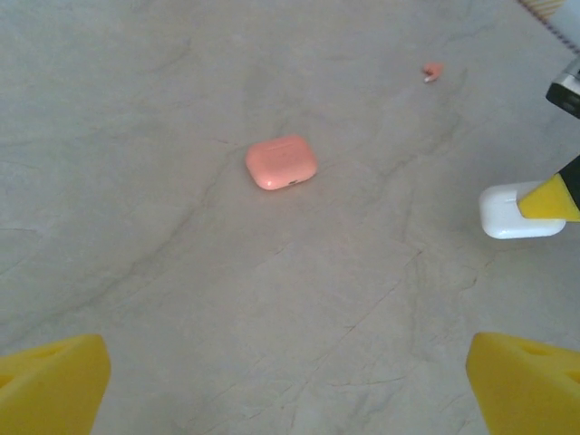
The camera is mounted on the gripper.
Who's farther from the camera here, the surface at (507, 243) or the earbud seen at (432, 71)? Answer: The earbud seen at (432, 71)
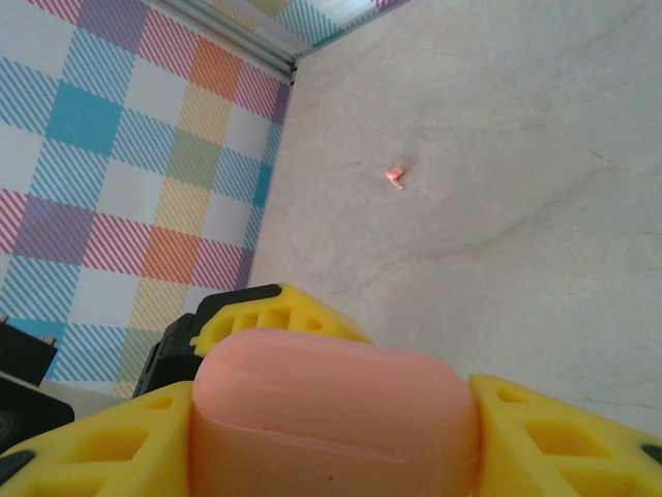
Who's farther from the camera here, the surface at (48, 36) or the charging case seen at (336, 398)? Answer: The surface at (48, 36)
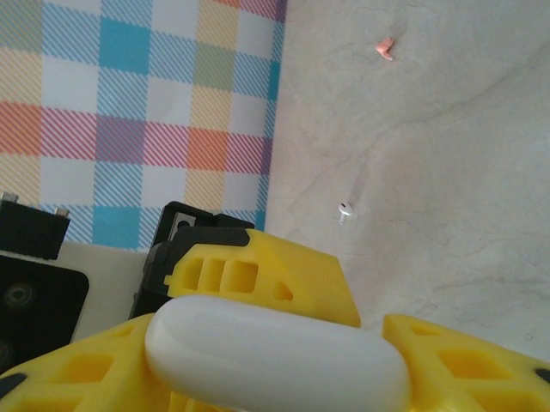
Who's farther from the camera here, the white earbud seen at (345, 209) or the glossy white case seen at (275, 361)? Answer: The white earbud
